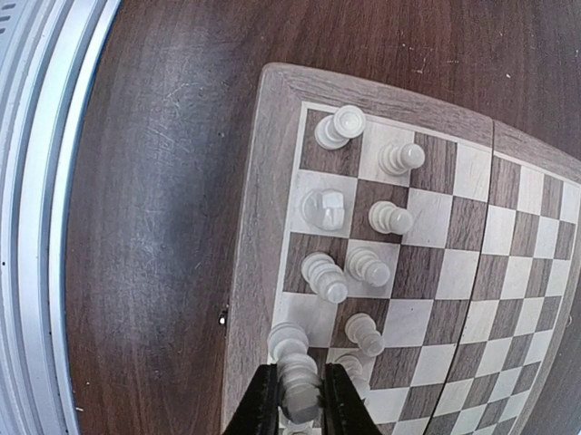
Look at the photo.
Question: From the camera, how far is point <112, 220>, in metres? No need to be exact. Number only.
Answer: 0.16

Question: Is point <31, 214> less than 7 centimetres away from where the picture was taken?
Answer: no

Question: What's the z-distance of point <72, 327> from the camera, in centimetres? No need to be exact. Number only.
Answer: 16

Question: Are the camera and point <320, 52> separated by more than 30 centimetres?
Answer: no

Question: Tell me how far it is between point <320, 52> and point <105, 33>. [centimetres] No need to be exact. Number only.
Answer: 14

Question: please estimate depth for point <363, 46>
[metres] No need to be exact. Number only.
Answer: 0.17

